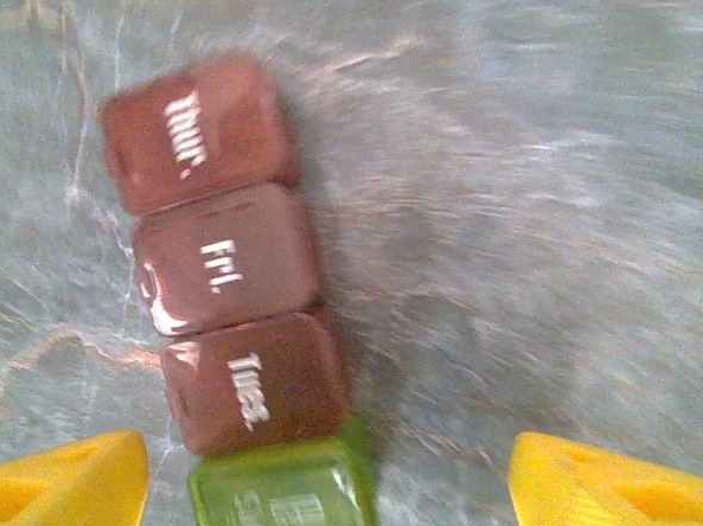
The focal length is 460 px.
<question>Can you tell me the distance from the gripper's fingers to the containers at (x=235, y=308)? Use cm. A rough figure will do. Number only.</question>
<answer>4</answer>
<question>Can you tell me the distance from the gripper's fingers to the green box at (x=282, y=504)? Use cm. A rough figure will do. Number only.</question>
<answer>2</answer>
